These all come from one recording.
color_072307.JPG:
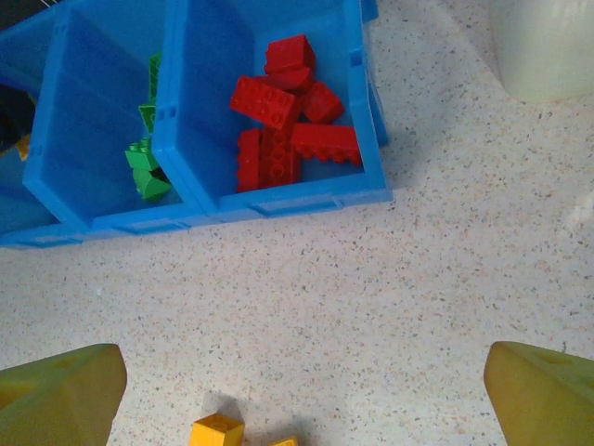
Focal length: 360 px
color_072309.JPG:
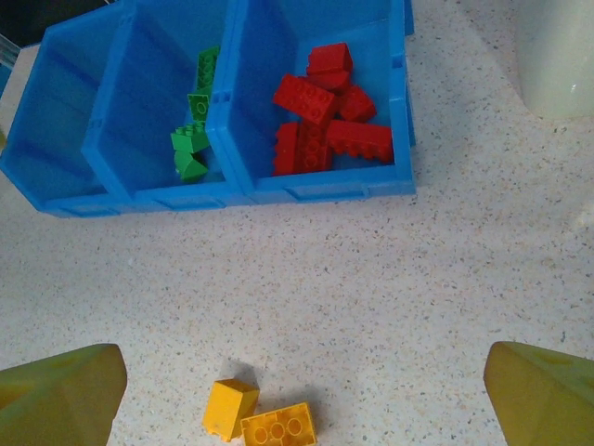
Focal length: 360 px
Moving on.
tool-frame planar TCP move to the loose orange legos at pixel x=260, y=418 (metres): 0.03 left, 0.21 down
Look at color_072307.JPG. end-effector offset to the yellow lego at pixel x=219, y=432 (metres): 0.07 left, 0.20 down, 0.12 forward
